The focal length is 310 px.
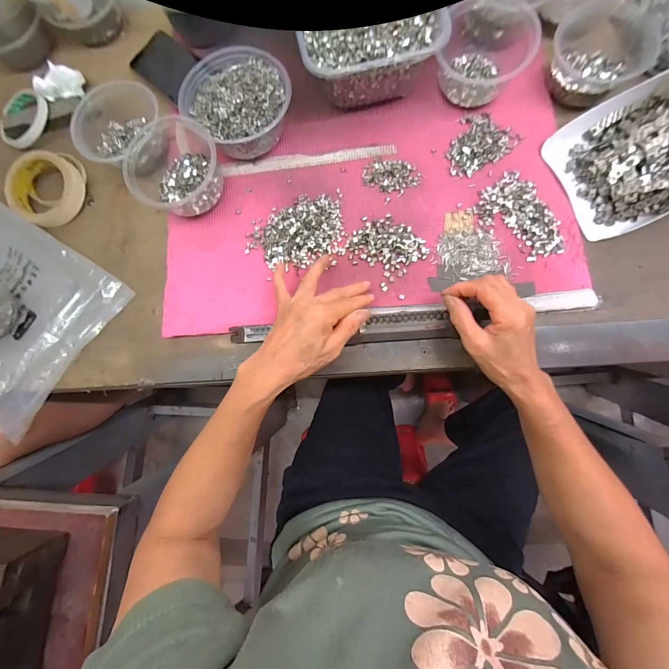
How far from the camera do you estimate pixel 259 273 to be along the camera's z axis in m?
0.40

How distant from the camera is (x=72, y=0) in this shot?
0.43 meters

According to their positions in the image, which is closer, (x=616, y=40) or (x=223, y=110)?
(x=223, y=110)

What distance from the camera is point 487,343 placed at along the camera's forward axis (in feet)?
1.00

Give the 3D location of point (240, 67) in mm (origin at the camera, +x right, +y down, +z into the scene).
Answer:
(-117, -330, 382)

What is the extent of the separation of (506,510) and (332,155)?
0.57 m

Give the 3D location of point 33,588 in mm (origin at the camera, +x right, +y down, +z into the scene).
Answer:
(-349, 295, 359)

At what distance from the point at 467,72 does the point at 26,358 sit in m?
0.69

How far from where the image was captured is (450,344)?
38.6cm

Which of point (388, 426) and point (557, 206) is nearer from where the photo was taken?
point (557, 206)

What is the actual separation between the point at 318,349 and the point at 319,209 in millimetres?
202

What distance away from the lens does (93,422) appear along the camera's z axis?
69.5 centimetres

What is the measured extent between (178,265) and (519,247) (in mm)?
433

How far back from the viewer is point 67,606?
1.259 feet

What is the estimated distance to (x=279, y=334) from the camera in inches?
12.23

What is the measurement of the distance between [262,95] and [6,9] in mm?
419

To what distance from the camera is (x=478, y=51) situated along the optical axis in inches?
16.34

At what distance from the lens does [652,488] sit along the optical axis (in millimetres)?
449

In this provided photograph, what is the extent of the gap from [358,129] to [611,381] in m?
0.94

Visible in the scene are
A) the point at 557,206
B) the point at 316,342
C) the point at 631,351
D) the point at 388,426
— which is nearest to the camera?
the point at 316,342

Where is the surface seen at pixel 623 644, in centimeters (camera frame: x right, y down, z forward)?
(24.6, 26.4, 26.3)

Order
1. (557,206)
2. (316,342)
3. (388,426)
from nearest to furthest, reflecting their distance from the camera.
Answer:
(316,342)
(557,206)
(388,426)

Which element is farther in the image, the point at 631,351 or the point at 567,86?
the point at 567,86
